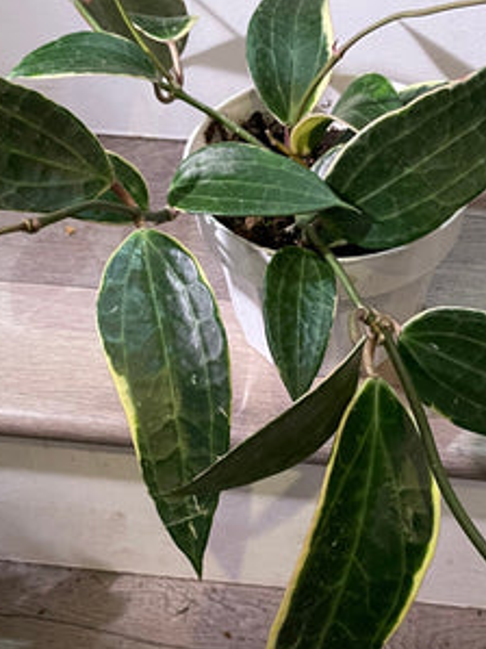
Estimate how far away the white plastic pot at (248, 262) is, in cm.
63.6
